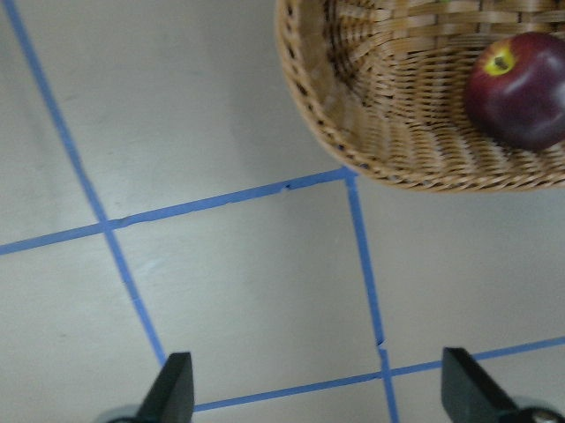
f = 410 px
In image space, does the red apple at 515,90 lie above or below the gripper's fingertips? above
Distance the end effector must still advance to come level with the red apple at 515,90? 147 mm
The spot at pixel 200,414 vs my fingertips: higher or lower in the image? lower
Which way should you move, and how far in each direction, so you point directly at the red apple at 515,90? right 151 mm / up 131 mm
